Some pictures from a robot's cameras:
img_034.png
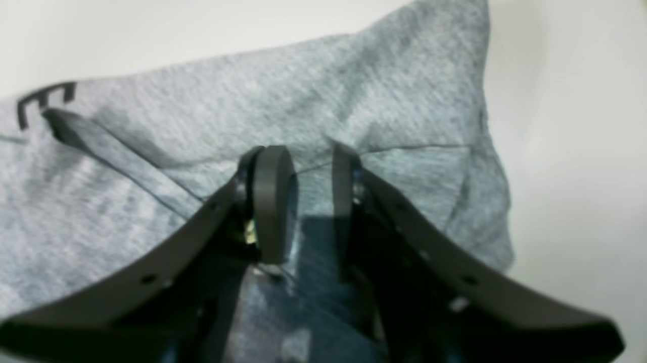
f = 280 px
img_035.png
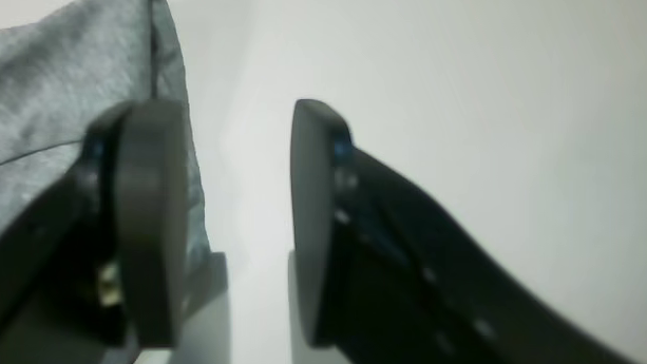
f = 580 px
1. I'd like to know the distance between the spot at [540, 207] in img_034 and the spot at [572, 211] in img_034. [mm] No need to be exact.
They're about 13 millimeters apart.
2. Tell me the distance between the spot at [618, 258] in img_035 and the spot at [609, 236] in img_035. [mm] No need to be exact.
It's about 7 millimeters.
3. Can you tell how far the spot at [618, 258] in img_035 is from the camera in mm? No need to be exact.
198 millimeters, roughly.
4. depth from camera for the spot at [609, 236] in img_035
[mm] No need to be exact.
Roughly 199 millimeters from the viewpoint.
